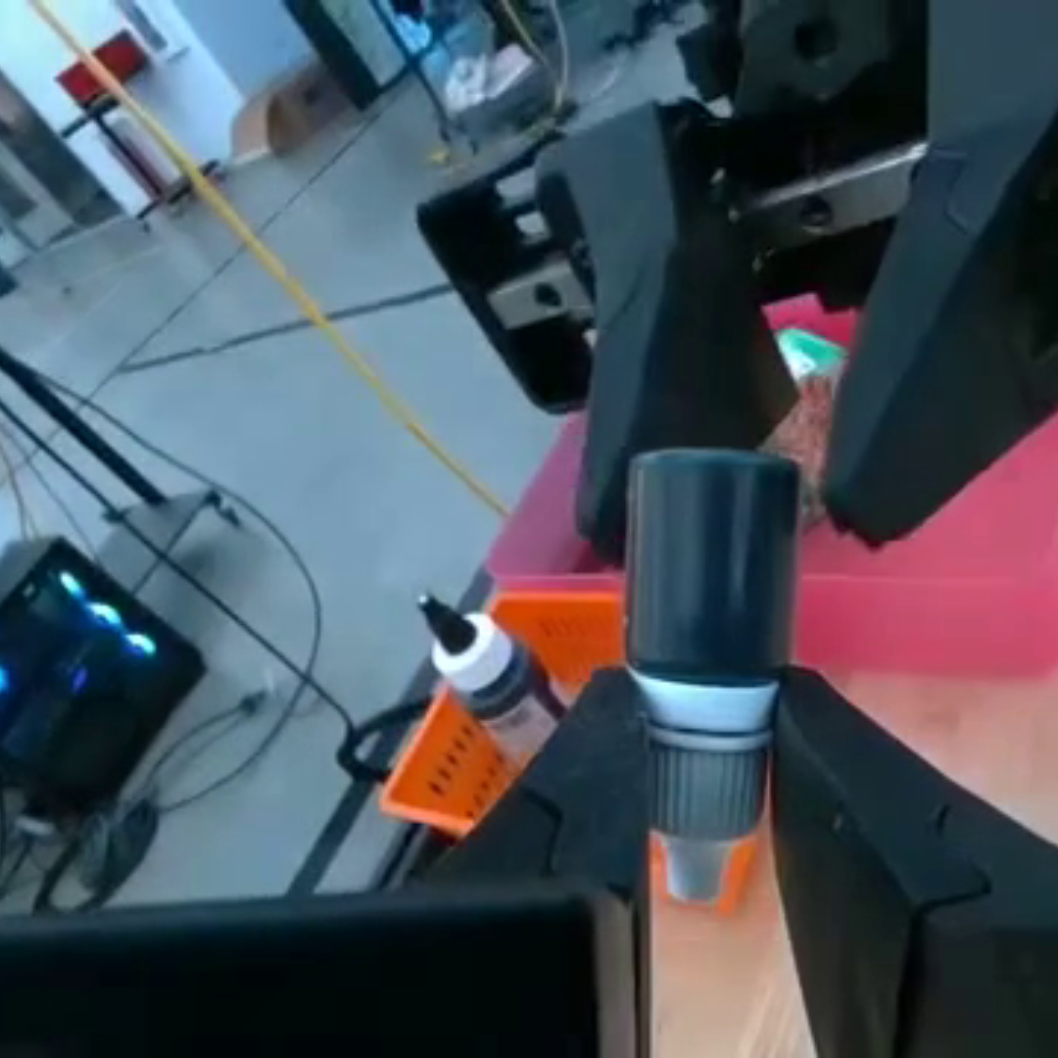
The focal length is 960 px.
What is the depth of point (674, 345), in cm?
13.6
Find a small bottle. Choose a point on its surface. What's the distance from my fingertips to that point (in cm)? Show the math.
Where the fingertips would meet: at (710, 705), depth ≈ 11.0 cm
Small bottle: at (486, 662), depth ≈ 35.6 cm
Ahead = object depth - fingertip depth = 35.6 - 11.0 = 24.6 cm
Right of the fingertips ≈ -6.1 cm
Down from the fingertips ≈ 2.7 cm
Straight-line distance = sqrt(ahead^2 + right^2 + down^2) = sqrt(24.6^2 + (-6.1)^2 + 2.7^2) = 25.5 cm
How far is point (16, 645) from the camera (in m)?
2.082
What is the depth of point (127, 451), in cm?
354.4
